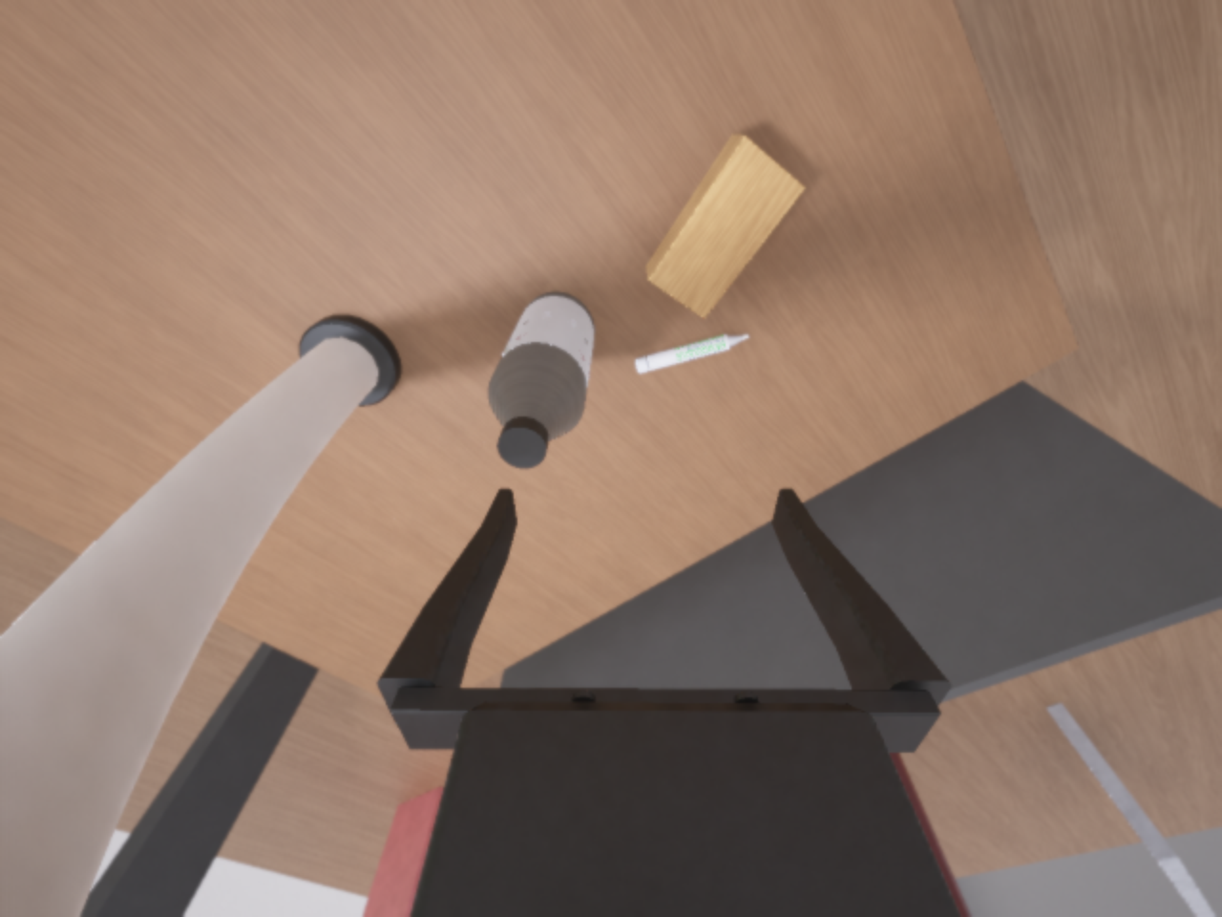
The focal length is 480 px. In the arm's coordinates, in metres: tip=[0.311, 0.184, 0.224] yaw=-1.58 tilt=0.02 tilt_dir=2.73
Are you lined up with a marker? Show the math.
Marker: pixel (688, 352)
Spot straight below the gripper: (630, 276)
Gap right in the picture ≈ 0.056 m
Gap up in the picture ≈ -0.066 m
Picture right, in the arm's axes = (cos(yaw), sin(yaw)) = (cos(-1.58), sin(-1.58)) = (-0.009, -1.000)
Picture up, in the arm's axes = (-sin(yaw), cos(yaw)) = (1.000, -0.009)
Move = gap right · picture right + gap up · picture up = 0.056 · (-0.009, -1.000) + (-0.066) · (1.000, -0.009) = (-0.067, -0.055) m
New position = tip + move = (0.311, 0.184) + (-0.067, -0.055) = (0.244, 0.129) m
Length of the move = √((-0.067)² + (-0.055)²) = 0.087 m
Lined up (within 0.02 m)? 0.087 ≥ 0.02, so no
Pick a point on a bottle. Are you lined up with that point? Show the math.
Bottle: pixel (543, 377)
Spot straight below the gripper: (630, 276)
Gap right in the picture ≈ -0.059 m
Gap up in the picture ≈ -0.023 m
Picture right, in the arm's axes = (cos(yaw), sin(yaw)) = (cos(-1.58), sin(-1.58)) = (-0.009, -1.000)
Picture up, in the arm's axes = (-sin(yaw), cos(yaw)) = (1.000, -0.009)
Move = gap right · picture right + gap up · picture up = -0.059 · (-0.009, -1.000) + (-0.023) · (1.000, -0.009) = (-0.022, 0.059) m
New position = tip + move = (0.311, 0.184) + (-0.022, 0.059) = (0.289, 0.243) m
Length of the move = √((-0.022)² + 0.059²) = 0.063 m
Lined up (within 0.02 m)? 0.063 ≥ 0.02, so no
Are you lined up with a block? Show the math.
Block: pixel (722, 226)
Spot straight below the gripper: (630, 276)
Gap right in the picture ≈ 0.068 m
Gap up in the picture ≈ 0.048 m
Picture right, in the arm's axes = (cos(yaw), sin(yaw)) = (cos(-1.58), sin(-1.58)) = (-0.009, -1.000)
Picture up, in the arm's axes = (-sin(yaw), cos(yaw)) = (1.000, -0.009)
Move = gap right · picture right + gap up · picture up = 0.068 · (-0.009, -1.000) + 0.048 · (1.000, -0.009) = (0.047, -0.068) m
New position = tip + move = (0.311, 0.184) + (0.047, -0.068) = (0.358, 0.116) m
Length of the move = √(0.047² + (-0.068)²) = 0.083 m
Lined up (within 0.02 m)? 0.083 ≥ 0.02, so no
